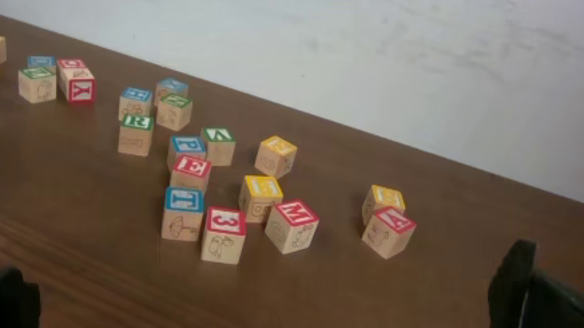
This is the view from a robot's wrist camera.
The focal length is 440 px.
width of the block at x=225, y=229 in scene	3.0 cm
